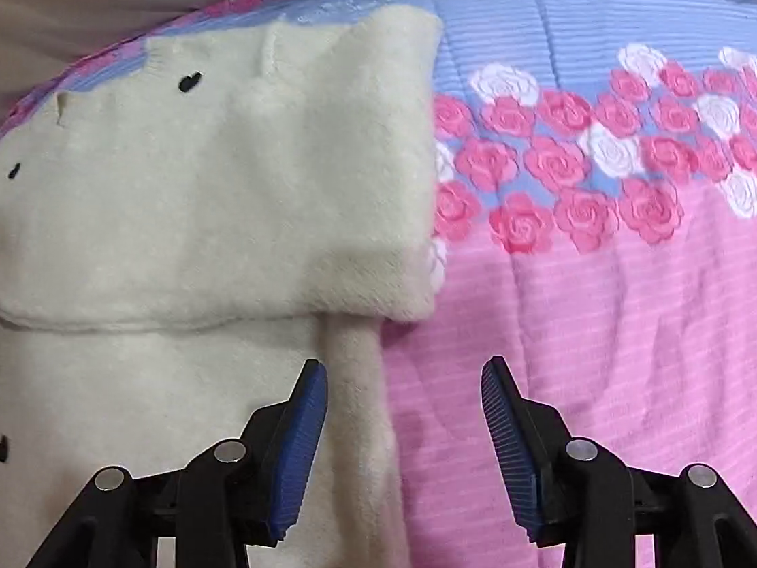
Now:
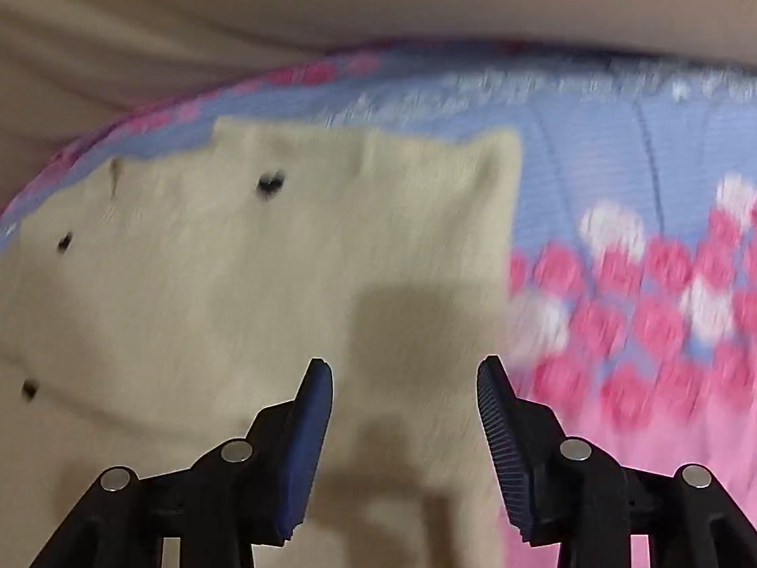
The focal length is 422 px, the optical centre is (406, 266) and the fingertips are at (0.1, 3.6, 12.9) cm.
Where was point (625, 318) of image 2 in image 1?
[517, 154]
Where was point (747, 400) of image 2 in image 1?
[666, 231]
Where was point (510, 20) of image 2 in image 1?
out of view
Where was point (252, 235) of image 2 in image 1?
[181, 128]
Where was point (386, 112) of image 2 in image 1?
[302, 18]
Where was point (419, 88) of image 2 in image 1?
out of view
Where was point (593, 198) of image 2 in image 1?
[486, 60]
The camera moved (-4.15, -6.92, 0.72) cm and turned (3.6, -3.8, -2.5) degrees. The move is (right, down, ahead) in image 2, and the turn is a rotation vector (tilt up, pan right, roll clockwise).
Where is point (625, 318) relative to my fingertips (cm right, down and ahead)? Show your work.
In image 1: (517, 154)
Lens distortion: too large to triangulate
Depth ≈ 19.7 cm
Right of the camera ≈ 11.4 cm
Down from the camera ≈ 2.7 cm
Offset = (right, down, depth) - fingertips = (11.4, 2.7, 19.7) - (0.1, 3.6, 12.9) = (11.3, -0.9, 6.8) cm
Would the fingertips close on that exact spot? no
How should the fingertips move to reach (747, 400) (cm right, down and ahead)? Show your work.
In image 1: (666, 231)
Lens distortion: too large to triangulate
Depth ≈ 16.1 cm
Right of the camera ≈ 18.2 cm
Down from the camera ≈ 7.1 cm
Offset = (right, down, depth) - fingertips = (18.2, 7.1, 16.1) - (0.1, 3.6, 12.9) = (18.1, 3.5, 3.2) cm
Would the fingertips close on that exact spot? no
